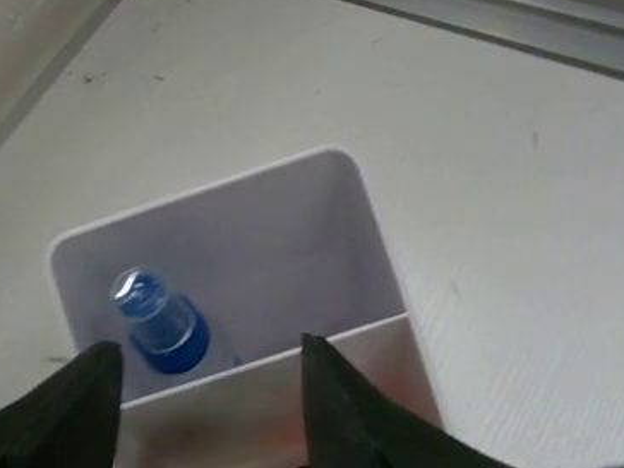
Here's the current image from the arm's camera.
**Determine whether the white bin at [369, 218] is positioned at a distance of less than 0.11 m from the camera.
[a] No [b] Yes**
[a] No

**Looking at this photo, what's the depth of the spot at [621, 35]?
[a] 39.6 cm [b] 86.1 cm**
[a] 39.6 cm

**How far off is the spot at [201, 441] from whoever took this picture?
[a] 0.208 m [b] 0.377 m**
[a] 0.208 m

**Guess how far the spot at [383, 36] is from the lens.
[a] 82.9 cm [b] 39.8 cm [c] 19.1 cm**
[b] 39.8 cm

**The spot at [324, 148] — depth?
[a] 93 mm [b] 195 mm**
[b] 195 mm

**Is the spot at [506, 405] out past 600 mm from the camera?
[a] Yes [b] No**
[b] No

